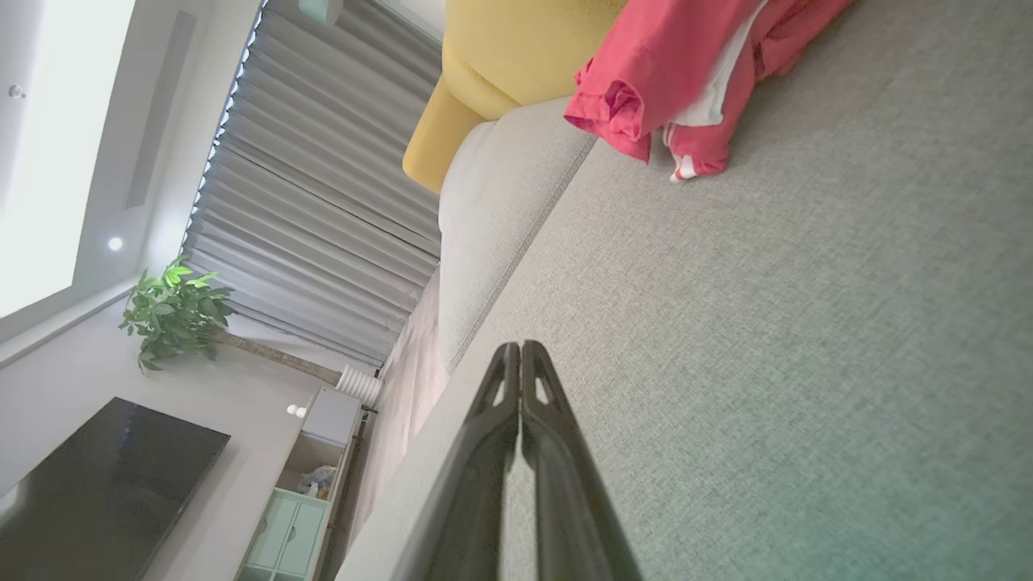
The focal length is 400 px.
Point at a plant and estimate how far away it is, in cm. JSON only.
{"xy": [177, 315], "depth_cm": 279.1}
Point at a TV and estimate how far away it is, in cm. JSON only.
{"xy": [91, 511], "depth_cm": 181.7}
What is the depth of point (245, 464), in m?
2.54
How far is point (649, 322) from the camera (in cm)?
19.8
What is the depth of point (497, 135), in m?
1.18
